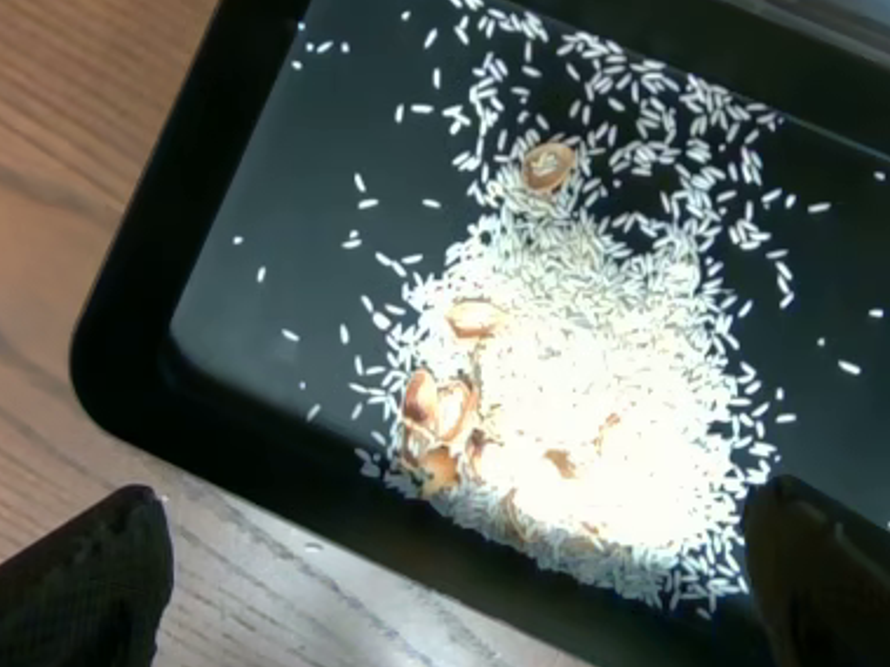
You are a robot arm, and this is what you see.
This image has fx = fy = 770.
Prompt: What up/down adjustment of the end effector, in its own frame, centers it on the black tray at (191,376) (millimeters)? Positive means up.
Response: -83

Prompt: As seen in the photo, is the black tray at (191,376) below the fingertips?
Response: no

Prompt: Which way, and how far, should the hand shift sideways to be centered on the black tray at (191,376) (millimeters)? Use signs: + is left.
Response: +89

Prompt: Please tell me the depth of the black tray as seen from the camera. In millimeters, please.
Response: 264

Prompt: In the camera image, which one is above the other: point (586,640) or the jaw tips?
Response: the jaw tips

